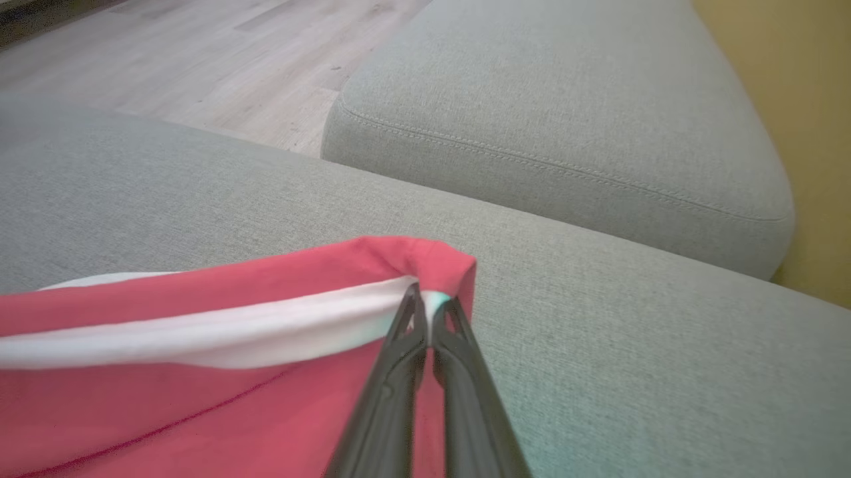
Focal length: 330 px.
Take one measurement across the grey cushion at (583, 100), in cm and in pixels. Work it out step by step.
Real size ≈ 48.0 cm
Opposite edges: (385, 47), (775, 153)
Size in the image = √((775 - 385)² + (153 - 47)²) = 404 px
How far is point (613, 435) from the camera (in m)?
0.137
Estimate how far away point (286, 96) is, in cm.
102.5
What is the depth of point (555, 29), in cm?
44.6
